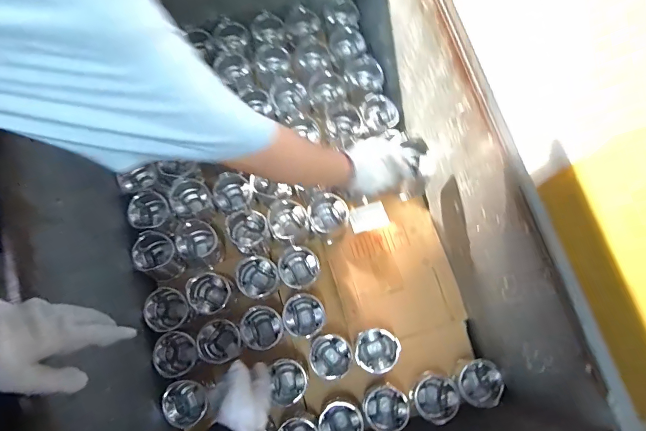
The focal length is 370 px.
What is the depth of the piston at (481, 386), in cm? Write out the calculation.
Opposite edges: (481, 358), (481, 409)
Real span ≈ 10.8 cm
Span in pixels = 409 - 358 = 51 px
Distance from the camera = focal length · real span / span in pixels = 370 · 10.8 / 51 = 78.4 cm
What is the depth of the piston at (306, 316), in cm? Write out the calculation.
Opposite edges: (304, 293), (304, 338)
Real span ≈ 10.0 cm
Span in pixels = 338 - 293 = 45 px
Distance from the camera = focal length · real span / span in pixels = 370 · 10.0 / 45 = 82.2 cm
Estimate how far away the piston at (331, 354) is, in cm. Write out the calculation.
Opposite edges: (330, 333), (330, 381)
Real span ≈ 10.2 cm
Span in pixels = 381 - 333 = 48 px
Distance from the camera = focal length · real span / span in pixels = 370 · 10.2 / 48 = 78.6 cm
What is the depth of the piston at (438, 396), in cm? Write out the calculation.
Opposite edges: (416, 383), (457, 414)
Real span ≈ 10.8 cm
Span in pixels = √((457 - 416)² + (414 - 383)²) = 51 px
Distance from the camera = focal length · real span / span in pixels = 370 · 10.8 / 51 = 78.4 cm
